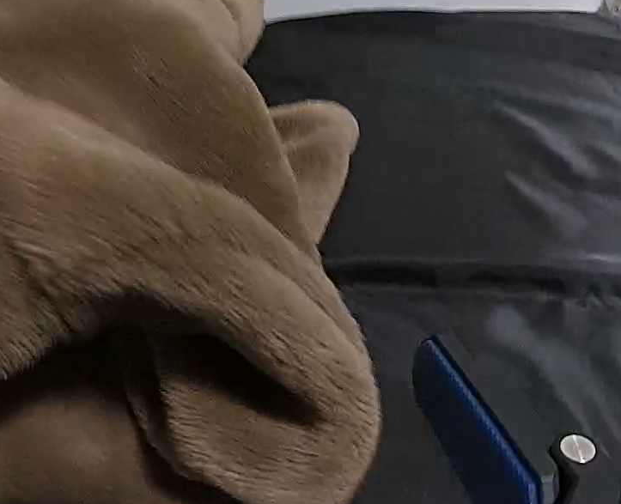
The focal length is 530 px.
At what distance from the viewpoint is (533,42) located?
0.27 meters

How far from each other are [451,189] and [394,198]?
22 mm

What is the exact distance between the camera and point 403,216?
0.584 ft

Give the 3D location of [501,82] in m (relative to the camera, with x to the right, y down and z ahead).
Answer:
(0.096, -0.077, 0.236)

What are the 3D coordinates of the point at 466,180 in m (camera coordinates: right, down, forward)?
(0.058, -0.024, 0.188)

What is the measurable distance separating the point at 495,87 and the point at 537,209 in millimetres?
88

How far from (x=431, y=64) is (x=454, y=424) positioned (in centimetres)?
21.0

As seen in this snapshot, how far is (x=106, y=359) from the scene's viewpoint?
11.2 centimetres

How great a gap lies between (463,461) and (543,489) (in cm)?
2.4

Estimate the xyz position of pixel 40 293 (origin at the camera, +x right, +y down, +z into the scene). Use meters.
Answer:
(-0.047, 0.008, 0.086)

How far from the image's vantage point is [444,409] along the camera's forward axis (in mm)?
100

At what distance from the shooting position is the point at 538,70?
0.24 metres

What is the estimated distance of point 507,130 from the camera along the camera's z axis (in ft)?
0.69

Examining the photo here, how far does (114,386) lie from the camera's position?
0.367ft

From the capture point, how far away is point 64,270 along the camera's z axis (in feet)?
0.27

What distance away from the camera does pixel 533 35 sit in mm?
272

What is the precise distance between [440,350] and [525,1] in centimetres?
158.6
